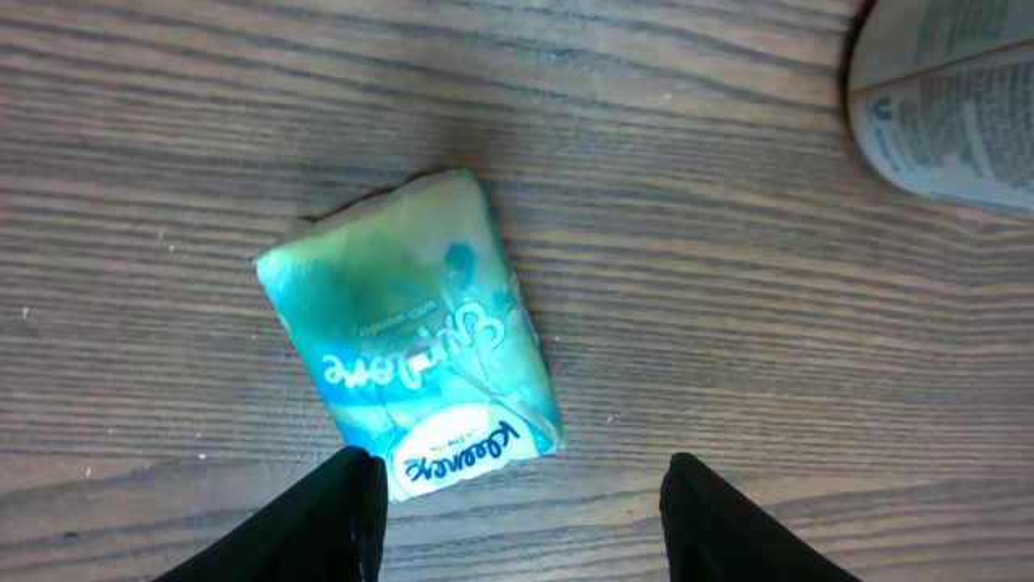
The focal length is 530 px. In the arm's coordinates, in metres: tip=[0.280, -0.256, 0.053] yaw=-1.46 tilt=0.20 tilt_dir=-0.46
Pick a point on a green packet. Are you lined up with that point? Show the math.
Green packet: pixel (393, 291)
Going straight down, the gripper lands at: (500, 395)
Error right in the picture ≈ -0.024 m
Error up in the picture ≈ 0.027 m
Picture right, in the arm's axes = (cos(yaw), sin(yaw)) = (cos(-1.46), sin(-1.46)) = (0.111, -0.994)
Picture up, in the arm's axes = (-sin(yaw), cos(yaw)) = (0.994, 0.111)
Move = error right · picture right + error up · picture up = -0.024 · (0.111, -0.994) + 0.027 · (0.994, 0.111) = (0.024, 0.027) m
New position = tip + move = (0.280, -0.256) + (0.024, 0.027) = (0.304, -0.229) m
Length of the move = √(0.024² + 0.027²) = 0.036 m
Lined up (within 0.02 m)? 0.036 ≥ 0.02, so no
